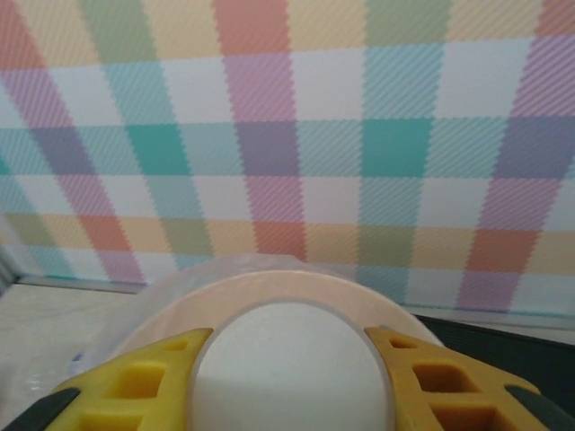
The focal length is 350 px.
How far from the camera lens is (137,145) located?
1.797 feet

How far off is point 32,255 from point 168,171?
1.470 feet

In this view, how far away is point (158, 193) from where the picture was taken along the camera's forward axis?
598 millimetres

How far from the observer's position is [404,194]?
516mm

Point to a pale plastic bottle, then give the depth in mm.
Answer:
(290, 358), 65 mm

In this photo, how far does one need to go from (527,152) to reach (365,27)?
26.1 cm

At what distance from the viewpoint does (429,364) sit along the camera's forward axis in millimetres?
69

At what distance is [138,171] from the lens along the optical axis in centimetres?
57.9

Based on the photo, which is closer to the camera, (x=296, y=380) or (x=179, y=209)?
(x=296, y=380)

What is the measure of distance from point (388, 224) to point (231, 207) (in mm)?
255

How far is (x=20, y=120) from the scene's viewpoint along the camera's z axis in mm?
557

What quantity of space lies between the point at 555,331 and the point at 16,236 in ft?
3.416

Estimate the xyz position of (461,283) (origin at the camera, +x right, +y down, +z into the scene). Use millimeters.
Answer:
(303, 113, 597)

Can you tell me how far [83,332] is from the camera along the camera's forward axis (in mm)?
649

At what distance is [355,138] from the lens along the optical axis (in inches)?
18.82

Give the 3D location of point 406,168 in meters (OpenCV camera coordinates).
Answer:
(0.172, -0.067, 0.490)

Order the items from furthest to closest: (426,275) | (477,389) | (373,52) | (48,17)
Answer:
(426,275) → (48,17) → (373,52) → (477,389)

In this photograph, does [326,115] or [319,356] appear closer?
[319,356]
